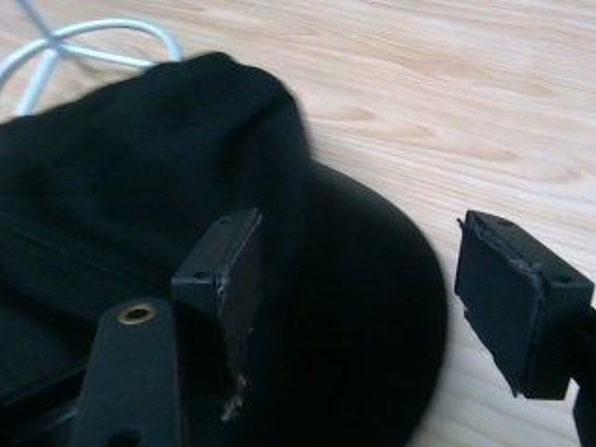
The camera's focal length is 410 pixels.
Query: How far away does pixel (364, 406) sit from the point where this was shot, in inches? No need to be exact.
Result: 6in.
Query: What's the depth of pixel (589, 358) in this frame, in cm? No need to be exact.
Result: 6cm.
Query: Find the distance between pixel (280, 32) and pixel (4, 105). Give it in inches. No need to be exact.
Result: 8in.
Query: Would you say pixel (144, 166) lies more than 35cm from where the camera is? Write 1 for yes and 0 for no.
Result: 0
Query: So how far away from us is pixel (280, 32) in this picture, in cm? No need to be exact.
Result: 30cm.
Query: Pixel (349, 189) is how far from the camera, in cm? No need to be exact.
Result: 21cm.
